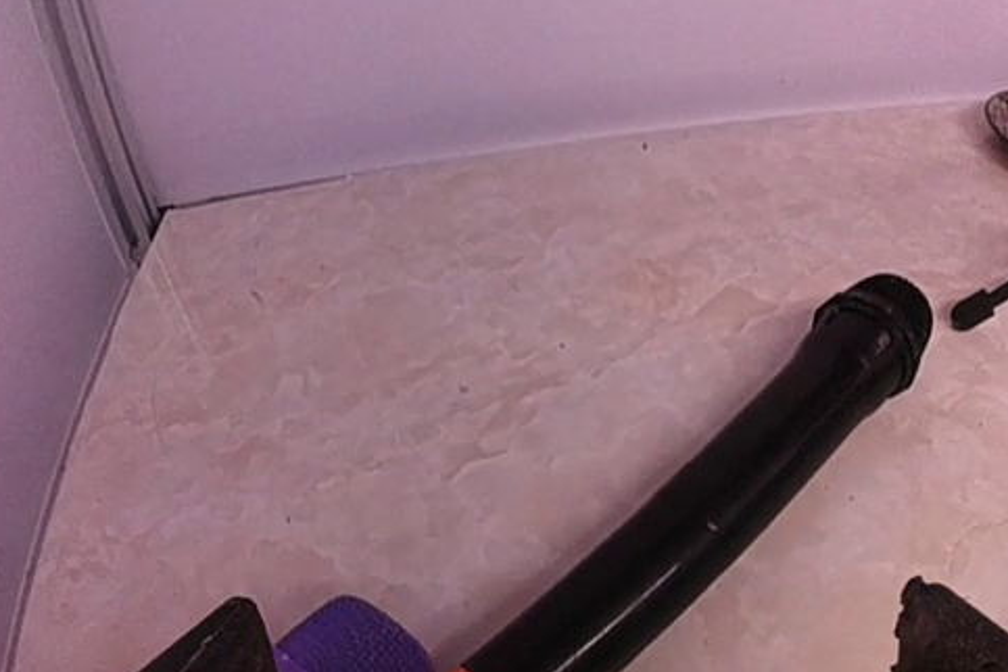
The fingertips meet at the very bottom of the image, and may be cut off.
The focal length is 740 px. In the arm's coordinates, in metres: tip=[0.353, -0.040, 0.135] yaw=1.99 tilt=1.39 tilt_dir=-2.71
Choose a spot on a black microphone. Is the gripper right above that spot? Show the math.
Black microphone: pixel (566, 645)
Where the gripper would land: below the image
Offset right in the image ≈ -0.009 m
Offset up in the image ≈ 0.046 m
Image right, in the arm's axes = (cos(yaw), sin(yaw)) = (cos(1.99), sin(1.99)) = (-0.407, 0.913)
Image up, in the arm's axes = (-sin(yaw), cos(yaw)) = (-0.913, -0.407)
Move = offset right × image right + offset up × image up = -0.009 × (-0.407, 0.913) + 0.046 × (-0.913, -0.407) = (-0.038, -0.027) m
New position = tip + move = (0.353, -0.040) + (-0.038, -0.027) = (0.315, -0.067) m
Distance to move = √((-0.038)² + (-0.027)²) = 0.047 m
Lined up (within 0.02 m)? 0.047 ≥ 0.02, so no
